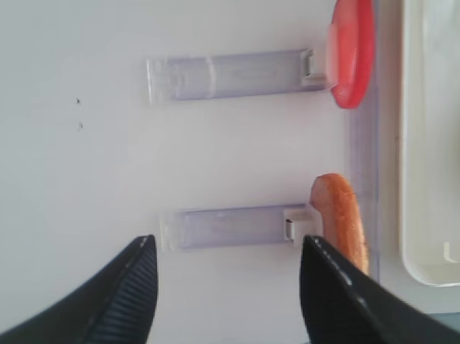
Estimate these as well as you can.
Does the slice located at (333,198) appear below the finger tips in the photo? no
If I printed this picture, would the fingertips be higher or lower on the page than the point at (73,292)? higher
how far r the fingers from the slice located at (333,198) around 137 millimeters
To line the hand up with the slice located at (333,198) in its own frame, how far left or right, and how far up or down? 69 millimeters right, 37 millimeters down
